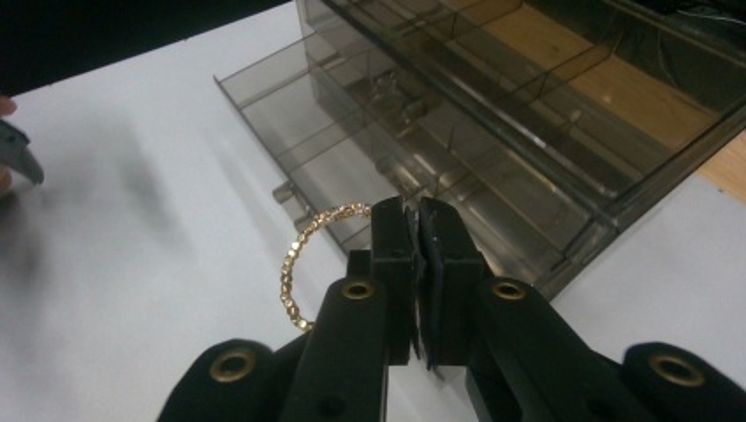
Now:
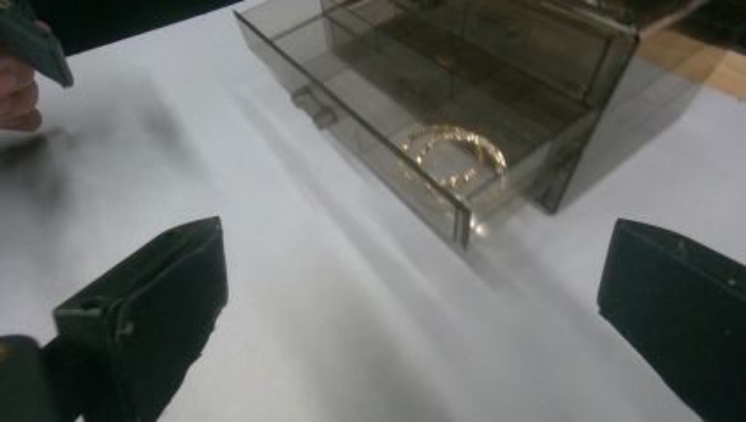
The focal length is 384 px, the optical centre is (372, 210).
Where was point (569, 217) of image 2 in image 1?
hidden
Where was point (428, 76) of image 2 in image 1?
[415, 167]
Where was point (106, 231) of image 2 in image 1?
[86, 314]
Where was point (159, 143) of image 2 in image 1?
[139, 207]
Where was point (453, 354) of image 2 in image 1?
out of view
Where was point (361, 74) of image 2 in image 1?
[349, 133]
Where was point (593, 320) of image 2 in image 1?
out of view
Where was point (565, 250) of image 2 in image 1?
hidden
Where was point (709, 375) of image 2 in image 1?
on the gripper
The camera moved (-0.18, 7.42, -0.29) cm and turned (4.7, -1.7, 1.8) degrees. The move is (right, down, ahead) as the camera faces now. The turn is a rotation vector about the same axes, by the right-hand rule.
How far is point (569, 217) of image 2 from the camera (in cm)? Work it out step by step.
Same point in image 1: hidden, so can't triangulate
Depth ≈ 21.2 cm
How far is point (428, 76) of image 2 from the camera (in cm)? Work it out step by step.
Same point in image 1: (415, 167)
Lens distortion: small
With the camera's turn undone = (415, 167) rotated by (-4.7, 1.7, -1.8) degrees = (425, 197)
Disparity in y = 197 − 76 = 121 px
Pixels from centre = 197 − 210 = -13 px
Depth = (focal length × move down − pixels from centre × move ahead) / disparity = (384 × 7.42 − (-13) × (-0.29)) / 121 = (2849.28 − 3.77) / 121 = 2845.51 / 121 = 23.5 cm
